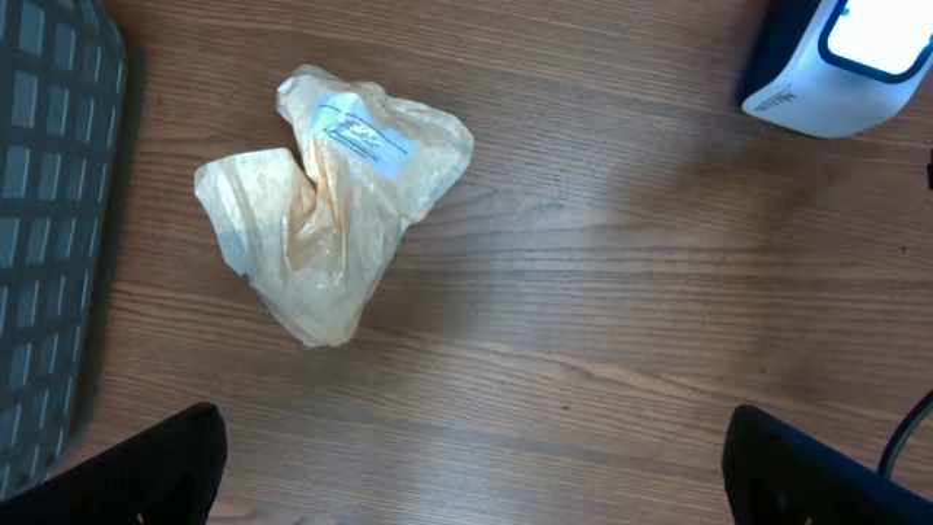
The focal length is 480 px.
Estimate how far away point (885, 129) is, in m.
0.385
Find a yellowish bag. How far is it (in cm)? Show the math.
Position in the image: (309, 226)
Edges: (252, 285), (384, 92)
Size in pixels = sqrt((384 - 252)^2 + (285 - 92)^2) = 234 px
True size ≈ 15.9 cm
Distance from the camera = focal length * true size / size in pixels = 480 * 15.9 / 234 = 32.6 cm
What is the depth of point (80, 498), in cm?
6.2
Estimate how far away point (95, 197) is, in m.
0.321
